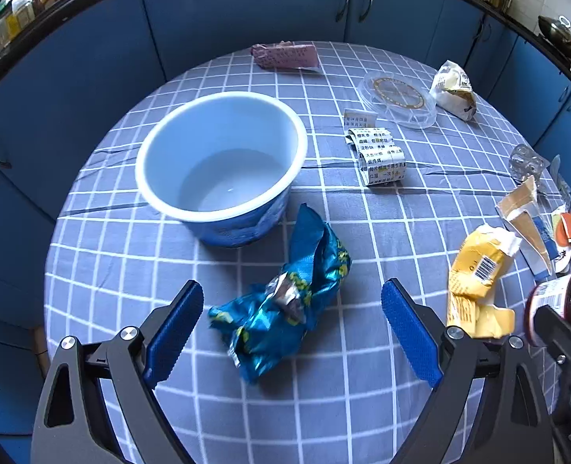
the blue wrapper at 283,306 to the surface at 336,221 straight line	68 mm
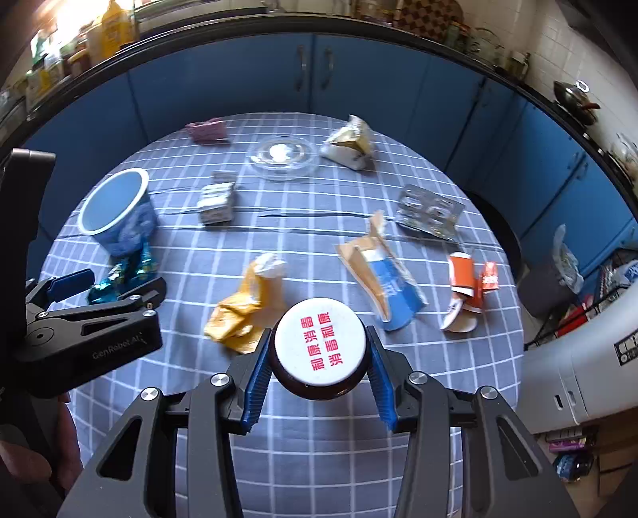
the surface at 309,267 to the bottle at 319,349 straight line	124 mm
